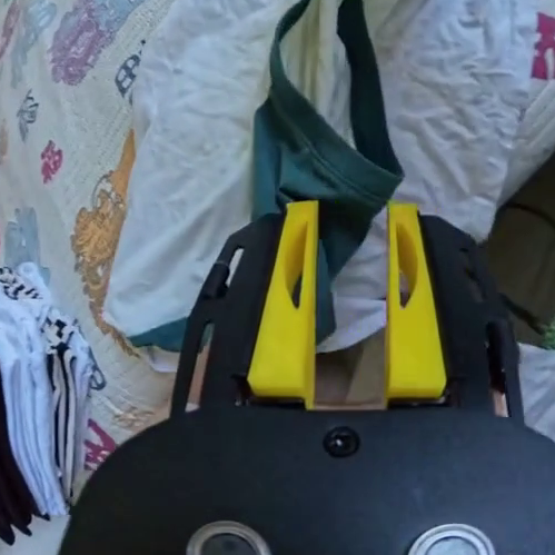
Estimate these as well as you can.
what is distance of the white t-shirt at (x=200, y=97) to the camera
Tell me briefly. Answer: Maybe 20.9 centimeters.
what is distance of pixel (x=245, y=114) to the camera
Tell me briefly. Answer: Maybe 20.3 centimeters.
what is distance of pixel (x=532, y=69) to the camera
Tell me briefly. Answer: Maybe 13.8 centimeters.
